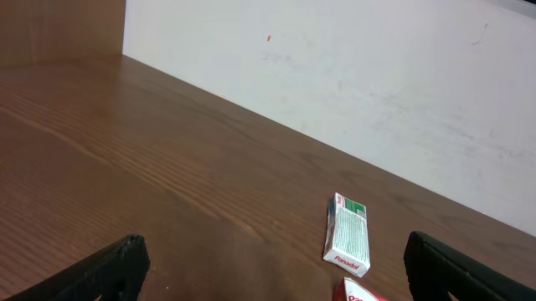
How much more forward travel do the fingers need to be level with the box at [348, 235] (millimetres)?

186

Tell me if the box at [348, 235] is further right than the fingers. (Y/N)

Y

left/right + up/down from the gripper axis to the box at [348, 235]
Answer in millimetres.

right by 98 / down by 170

